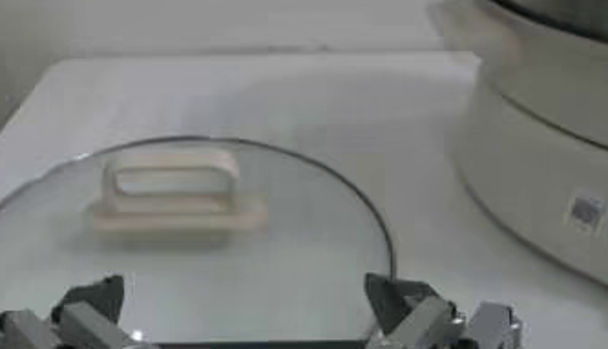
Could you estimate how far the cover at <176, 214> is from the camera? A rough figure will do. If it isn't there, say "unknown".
approx. 382 mm
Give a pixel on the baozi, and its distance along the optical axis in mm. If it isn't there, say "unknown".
unknown
